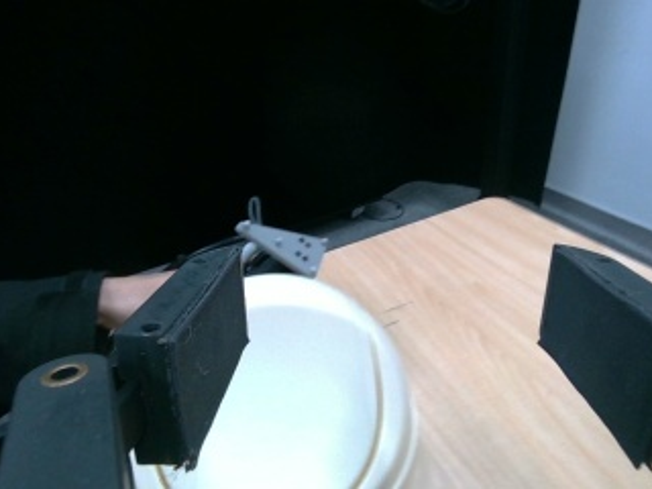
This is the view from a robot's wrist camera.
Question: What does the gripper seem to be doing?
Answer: Possibly reaching for the round white object

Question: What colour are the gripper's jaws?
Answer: Black or dark grey

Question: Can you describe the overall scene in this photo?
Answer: Two dark gripper jaws frame a wooden table, with a round white object that looks like a lid or container between them. Behind it are a grey metal piece with small holes and part of a person's arm in a dark sleeve. The background is mostly black, with a pale wall at the right.

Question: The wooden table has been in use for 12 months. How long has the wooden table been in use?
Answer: 12 months

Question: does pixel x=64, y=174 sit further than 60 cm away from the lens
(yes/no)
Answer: yes

